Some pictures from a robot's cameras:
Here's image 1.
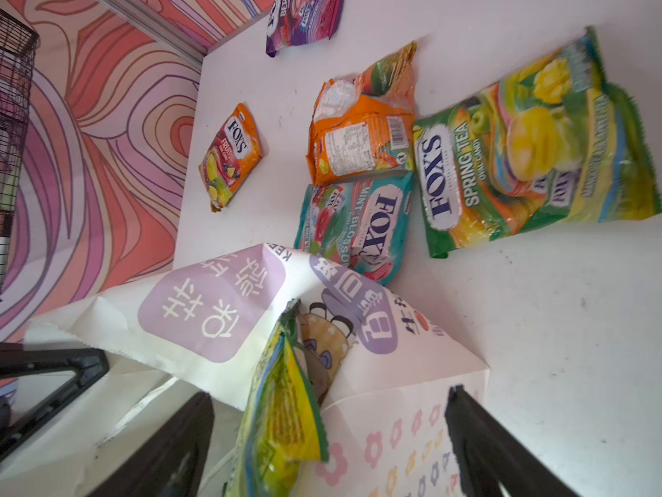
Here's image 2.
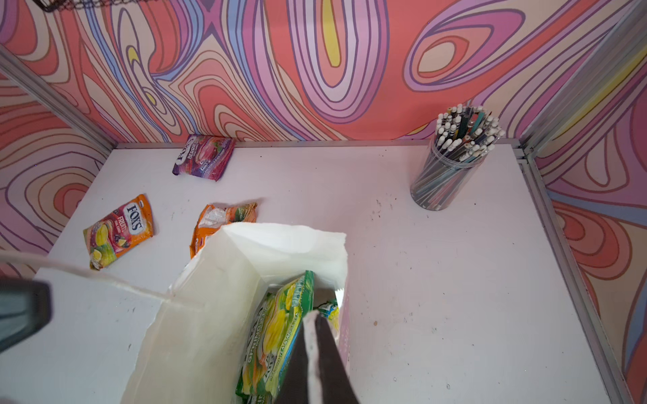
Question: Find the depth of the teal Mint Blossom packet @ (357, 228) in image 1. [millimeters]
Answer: 285 mm.

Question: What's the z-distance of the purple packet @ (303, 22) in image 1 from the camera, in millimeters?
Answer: 406 mm.

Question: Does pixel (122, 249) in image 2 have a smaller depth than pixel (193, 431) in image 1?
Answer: No.

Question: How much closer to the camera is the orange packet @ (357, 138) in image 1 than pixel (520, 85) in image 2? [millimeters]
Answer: 147 mm.

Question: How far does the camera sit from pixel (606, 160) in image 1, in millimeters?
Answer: 192 mm.

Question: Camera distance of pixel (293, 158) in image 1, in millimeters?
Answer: 422 mm.

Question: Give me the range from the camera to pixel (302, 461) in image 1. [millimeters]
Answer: 110 mm.

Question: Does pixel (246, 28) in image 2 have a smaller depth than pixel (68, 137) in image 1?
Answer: Yes.

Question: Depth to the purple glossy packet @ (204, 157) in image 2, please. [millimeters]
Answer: 601 mm.

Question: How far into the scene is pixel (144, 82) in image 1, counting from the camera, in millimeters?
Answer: 607 mm.

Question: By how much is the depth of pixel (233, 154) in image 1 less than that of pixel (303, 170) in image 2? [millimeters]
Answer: 101 mm.

